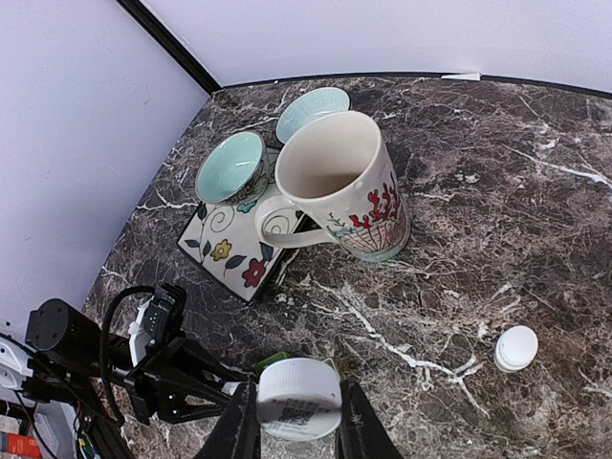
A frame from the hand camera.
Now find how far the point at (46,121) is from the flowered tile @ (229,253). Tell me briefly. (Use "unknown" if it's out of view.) Roughly 51.9 cm.
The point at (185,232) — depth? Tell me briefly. 51.1 cm.
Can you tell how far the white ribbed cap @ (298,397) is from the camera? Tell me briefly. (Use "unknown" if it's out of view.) 7.7 cm from the camera.
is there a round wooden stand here No
